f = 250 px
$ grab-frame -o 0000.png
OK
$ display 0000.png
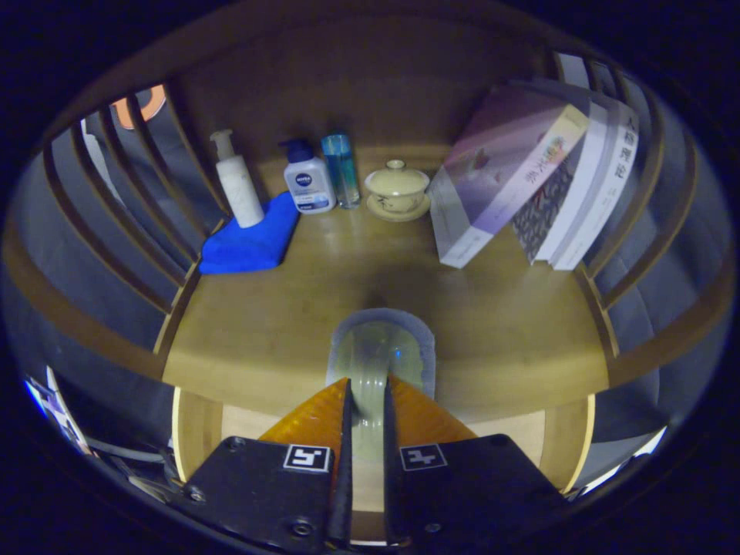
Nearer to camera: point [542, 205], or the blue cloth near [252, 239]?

point [542, 205]

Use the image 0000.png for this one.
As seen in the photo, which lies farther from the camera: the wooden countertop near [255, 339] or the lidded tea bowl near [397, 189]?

the lidded tea bowl

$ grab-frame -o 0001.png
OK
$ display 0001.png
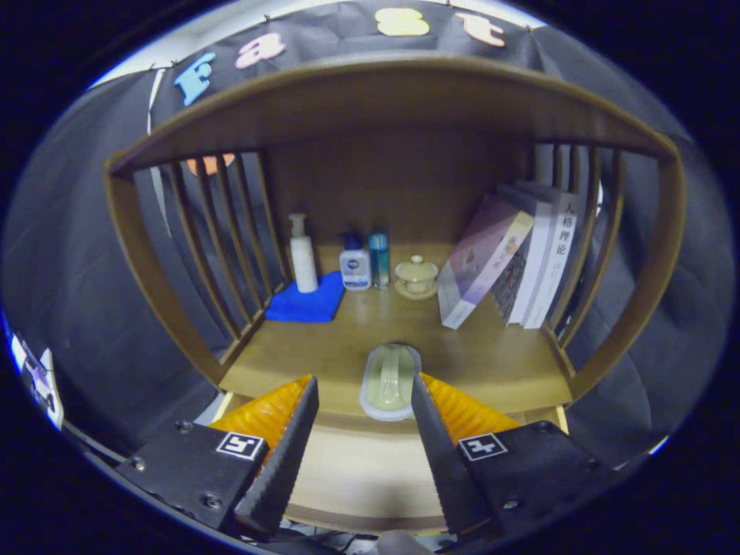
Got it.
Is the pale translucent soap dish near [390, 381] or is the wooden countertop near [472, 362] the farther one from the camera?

the wooden countertop

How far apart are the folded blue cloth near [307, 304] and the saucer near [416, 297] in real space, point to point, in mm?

approx. 210 millimeters

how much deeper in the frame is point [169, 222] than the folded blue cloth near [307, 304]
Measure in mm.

approx. 353 millimeters

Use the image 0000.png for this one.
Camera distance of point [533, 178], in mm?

approx. 158 millimeters

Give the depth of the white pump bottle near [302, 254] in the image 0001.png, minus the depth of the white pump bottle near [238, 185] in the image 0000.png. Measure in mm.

190 millimeters

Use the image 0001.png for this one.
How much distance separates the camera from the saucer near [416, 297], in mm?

approx. 475 millimeters

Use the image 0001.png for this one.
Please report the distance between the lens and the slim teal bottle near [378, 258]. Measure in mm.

approx. 490 millimeters

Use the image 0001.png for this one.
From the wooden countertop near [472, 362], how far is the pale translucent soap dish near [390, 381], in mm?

approx. 141 millimeters

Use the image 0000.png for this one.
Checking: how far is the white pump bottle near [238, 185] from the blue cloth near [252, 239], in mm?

approx. 97 millimeters

